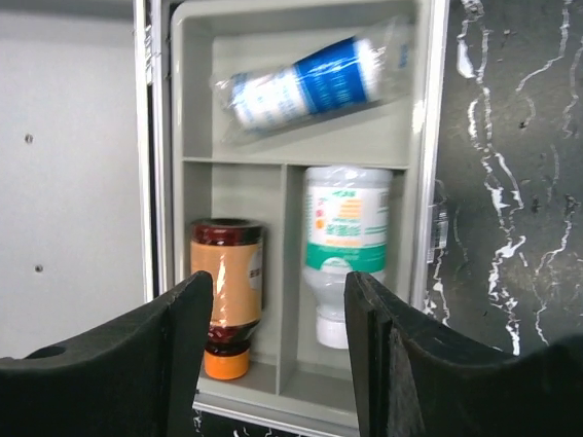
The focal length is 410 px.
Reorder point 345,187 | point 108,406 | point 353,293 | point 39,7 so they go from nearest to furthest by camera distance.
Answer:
point 108,406, point 353,293, point 345,187, point 39,7

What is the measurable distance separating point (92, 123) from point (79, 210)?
0.197ft

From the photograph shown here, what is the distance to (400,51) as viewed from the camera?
20.3 centimetres

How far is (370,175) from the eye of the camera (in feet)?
0.66

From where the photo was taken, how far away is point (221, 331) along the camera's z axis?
0.784ft

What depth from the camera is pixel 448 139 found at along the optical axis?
29.6cm

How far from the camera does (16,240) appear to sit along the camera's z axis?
28.3 cm

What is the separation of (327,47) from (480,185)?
0.508 ft

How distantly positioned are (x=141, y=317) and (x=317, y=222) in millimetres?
129

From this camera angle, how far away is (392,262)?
221 millimetres

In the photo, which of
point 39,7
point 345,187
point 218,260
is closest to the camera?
point 345,187

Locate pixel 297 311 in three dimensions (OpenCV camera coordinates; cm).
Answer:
(0.4, 6.0, 25.9)

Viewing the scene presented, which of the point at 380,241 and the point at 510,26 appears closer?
the point at 380,241

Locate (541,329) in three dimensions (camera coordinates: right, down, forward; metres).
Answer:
(0.184, 0.082, 0.289)

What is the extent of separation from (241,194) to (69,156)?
12.2 centimetres

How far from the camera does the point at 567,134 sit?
0.887 ft

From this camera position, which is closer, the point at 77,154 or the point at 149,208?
the point at 149,208

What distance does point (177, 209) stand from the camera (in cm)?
24.8

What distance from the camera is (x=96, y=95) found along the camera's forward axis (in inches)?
10.62

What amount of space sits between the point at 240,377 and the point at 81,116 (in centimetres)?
20.0

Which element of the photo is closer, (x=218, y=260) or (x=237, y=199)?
(x=218, y=260)

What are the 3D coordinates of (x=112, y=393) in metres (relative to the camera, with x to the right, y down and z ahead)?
(-0.029, 0.028, 0.064)

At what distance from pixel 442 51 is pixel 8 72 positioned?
260mm
